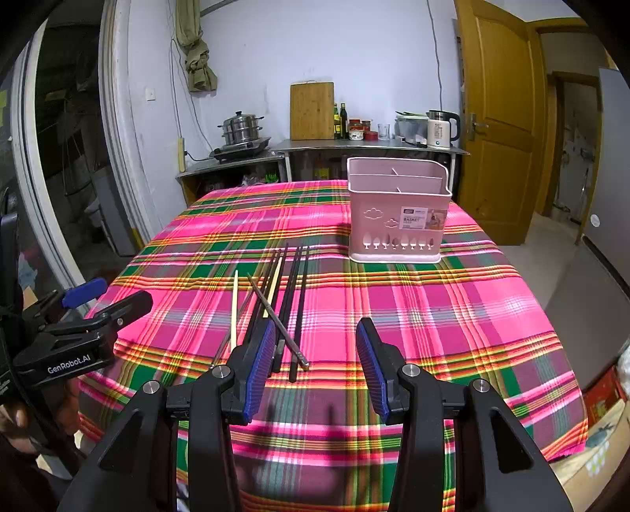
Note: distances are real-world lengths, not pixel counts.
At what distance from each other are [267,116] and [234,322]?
5.759ft

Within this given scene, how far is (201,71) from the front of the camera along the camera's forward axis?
1226mm

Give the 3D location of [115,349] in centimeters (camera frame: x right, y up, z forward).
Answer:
(-28.2, -12.1, 24.4)

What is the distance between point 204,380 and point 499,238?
84.54 inches

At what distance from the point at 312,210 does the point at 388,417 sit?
496 mm

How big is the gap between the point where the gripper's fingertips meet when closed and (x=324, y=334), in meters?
0.138

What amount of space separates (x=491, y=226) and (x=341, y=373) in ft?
6.186

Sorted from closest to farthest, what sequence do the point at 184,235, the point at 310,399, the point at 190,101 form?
the point at 310,399, the point at 184,235, the point at 190,101

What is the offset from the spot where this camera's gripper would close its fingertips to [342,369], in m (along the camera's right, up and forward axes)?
(0.027, -0.066, 0.093)

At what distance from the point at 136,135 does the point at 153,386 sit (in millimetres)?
1483

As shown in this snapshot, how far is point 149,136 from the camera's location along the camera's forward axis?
102.9cm

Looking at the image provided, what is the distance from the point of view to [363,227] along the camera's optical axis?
0.335 m

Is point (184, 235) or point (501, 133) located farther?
point (501, 133)

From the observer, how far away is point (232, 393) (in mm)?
70

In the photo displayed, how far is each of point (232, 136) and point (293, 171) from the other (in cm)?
47.7

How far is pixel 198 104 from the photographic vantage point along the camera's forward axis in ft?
4.752

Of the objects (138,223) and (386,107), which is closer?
(138,223)

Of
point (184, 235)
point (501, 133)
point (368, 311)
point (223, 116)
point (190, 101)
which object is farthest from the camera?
point (223, 116)

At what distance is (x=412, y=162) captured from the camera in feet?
1.158

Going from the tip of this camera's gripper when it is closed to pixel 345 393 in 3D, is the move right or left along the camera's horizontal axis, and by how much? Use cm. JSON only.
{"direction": "right", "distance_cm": 2.8}

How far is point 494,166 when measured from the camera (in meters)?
1.223

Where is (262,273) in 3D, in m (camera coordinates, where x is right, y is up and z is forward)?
(-0.078, -0.014, 0.364)

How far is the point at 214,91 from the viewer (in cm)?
141.3

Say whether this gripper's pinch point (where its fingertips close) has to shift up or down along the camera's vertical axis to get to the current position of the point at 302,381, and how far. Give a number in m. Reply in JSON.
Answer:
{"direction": "down", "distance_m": 0.076}

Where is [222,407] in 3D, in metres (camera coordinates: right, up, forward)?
(-0.029, -0.046, 0.064)

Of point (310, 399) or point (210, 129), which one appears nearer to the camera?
point (310, 399)

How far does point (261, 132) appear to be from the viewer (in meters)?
1.627
